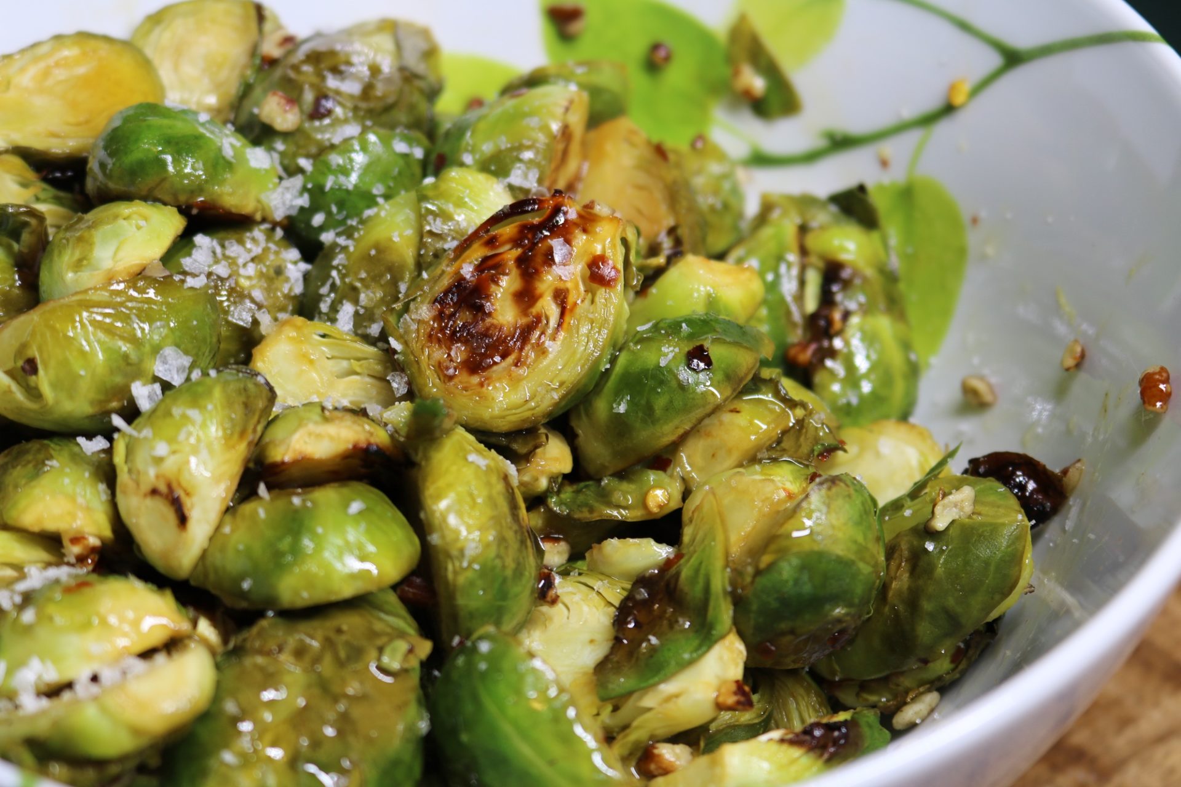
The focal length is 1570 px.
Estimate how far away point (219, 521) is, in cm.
18.8
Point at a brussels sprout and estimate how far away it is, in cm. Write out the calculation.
Position in the image: (520, 315)
Edge pixels: (440, 395), (614, 216)
Apparent span = sqrt((614 - 440)^2 + (395 - 216)^2) = 250 px
True span ≈ 3.3 cm
Distance = focal length * true span / apparent span = 1570 * 3.3 / 250 = 20.7 cm
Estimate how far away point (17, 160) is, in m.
0.229
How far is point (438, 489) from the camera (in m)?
0.191
